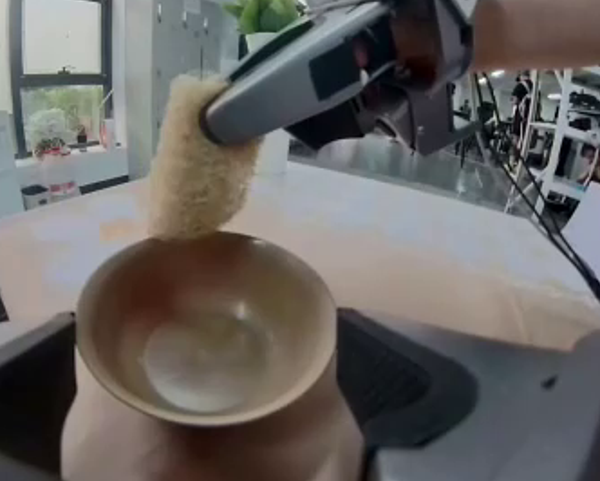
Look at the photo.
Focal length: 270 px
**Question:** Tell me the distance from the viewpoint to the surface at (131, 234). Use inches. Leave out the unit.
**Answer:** 9.0

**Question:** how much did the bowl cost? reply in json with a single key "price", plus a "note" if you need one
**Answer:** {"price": null, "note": "can't tell what the bowl cost from a photo"}

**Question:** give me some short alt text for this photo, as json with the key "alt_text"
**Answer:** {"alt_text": "a robot gripper holds a tan, rough-textured scrubber over the edge of a shiny bowl, with a table and a window behind"}

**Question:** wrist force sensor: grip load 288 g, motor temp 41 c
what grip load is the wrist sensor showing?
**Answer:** the grip load reads 288 g.

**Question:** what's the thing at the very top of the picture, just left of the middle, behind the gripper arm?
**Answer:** it looks like a green plant in a white pot.

